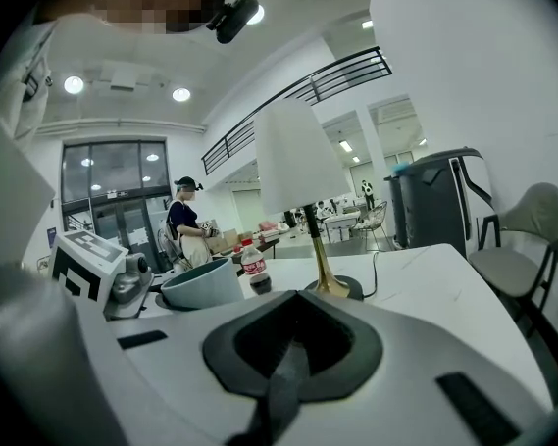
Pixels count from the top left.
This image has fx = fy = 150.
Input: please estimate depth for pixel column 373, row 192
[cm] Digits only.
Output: 599.7
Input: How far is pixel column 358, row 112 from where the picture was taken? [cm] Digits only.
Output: 199.4
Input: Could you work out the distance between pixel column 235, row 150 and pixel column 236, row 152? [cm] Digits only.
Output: 27.5
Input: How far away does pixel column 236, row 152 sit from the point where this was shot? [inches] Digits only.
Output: 155.3
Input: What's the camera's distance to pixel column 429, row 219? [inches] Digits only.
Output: 28.9
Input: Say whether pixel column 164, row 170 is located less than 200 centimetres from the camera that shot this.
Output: No.
